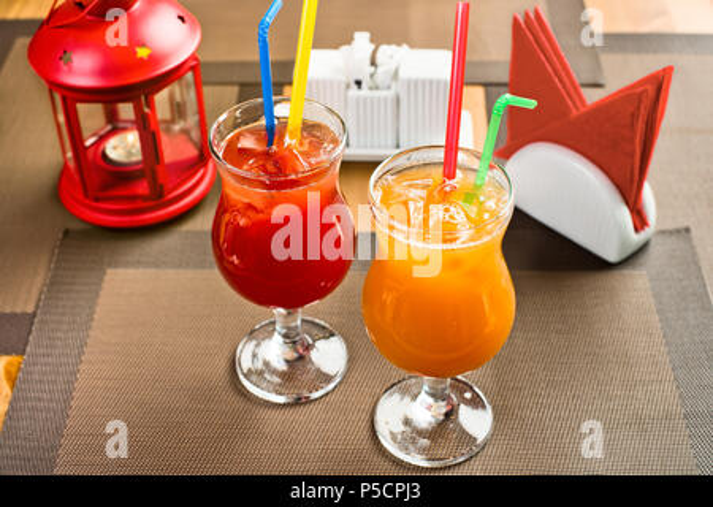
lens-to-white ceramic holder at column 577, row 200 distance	39.0 inches
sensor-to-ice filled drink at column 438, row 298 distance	31.2 inches
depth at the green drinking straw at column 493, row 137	30.3 inches
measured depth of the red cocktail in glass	32.9 inches
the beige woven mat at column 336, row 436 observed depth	34.3 inches
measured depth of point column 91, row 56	38.3 inches
